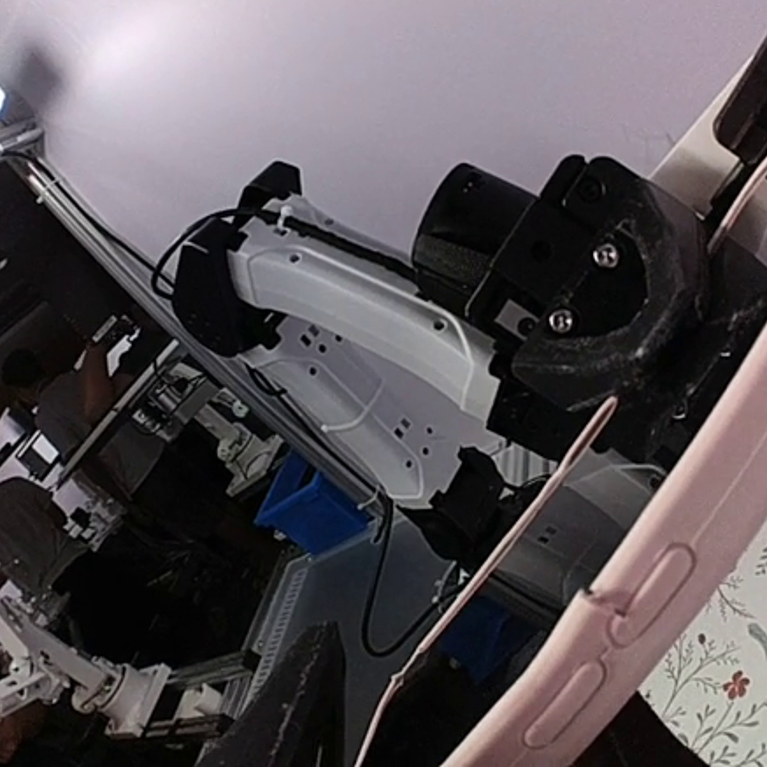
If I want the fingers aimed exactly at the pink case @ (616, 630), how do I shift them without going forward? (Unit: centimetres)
Right 1.7 centimetres, up 3.7 centimetres
